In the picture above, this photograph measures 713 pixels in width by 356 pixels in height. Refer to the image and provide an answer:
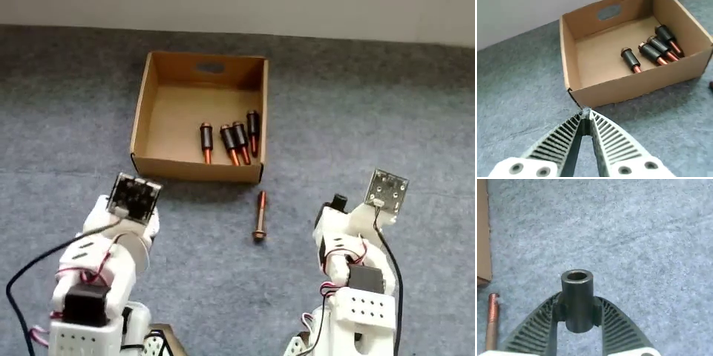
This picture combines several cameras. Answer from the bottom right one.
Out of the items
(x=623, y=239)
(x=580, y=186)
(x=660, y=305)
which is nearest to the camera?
(x=660, y=305)

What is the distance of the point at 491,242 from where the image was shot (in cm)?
21.3

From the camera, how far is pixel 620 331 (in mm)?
92

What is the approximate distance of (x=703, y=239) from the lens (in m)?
0.180

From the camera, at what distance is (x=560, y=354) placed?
0.167 m

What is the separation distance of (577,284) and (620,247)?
99mm

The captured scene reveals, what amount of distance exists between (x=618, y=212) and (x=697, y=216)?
0.080m

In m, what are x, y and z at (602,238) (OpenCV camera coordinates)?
(0.008, -0.030, 0.195)

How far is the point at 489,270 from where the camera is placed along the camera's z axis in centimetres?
19.8

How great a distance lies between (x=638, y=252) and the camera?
0.610 feet

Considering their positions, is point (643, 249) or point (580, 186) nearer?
point (643, 249)

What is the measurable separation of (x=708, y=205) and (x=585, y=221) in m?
0.128

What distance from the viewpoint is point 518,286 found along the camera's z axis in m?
0.191

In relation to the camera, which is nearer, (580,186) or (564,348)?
(564,348)

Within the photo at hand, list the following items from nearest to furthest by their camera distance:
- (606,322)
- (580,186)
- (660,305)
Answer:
1. (606,322)
2. (660,305)
3. (580,186)

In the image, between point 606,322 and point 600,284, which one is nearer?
point 606,322

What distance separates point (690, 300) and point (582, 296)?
0.355ft

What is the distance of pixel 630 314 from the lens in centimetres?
16.9

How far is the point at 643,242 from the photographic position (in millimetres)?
188

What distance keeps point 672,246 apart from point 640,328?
8.3 cm

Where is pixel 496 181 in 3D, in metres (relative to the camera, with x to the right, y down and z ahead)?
(-0.128, -0.112, 0.242)

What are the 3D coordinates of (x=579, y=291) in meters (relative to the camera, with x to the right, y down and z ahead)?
(-0.009, 0.013, 0.105)

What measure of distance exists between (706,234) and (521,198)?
0.210 metres
